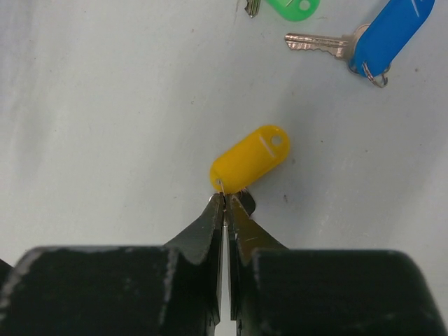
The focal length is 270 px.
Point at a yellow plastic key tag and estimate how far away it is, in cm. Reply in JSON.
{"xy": [249, 159], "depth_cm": 14.6}
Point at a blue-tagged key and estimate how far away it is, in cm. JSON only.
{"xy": [392, 31], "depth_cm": 12.0}
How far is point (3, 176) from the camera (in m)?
0.199
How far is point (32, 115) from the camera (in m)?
0.188
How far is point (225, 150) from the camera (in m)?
0.155
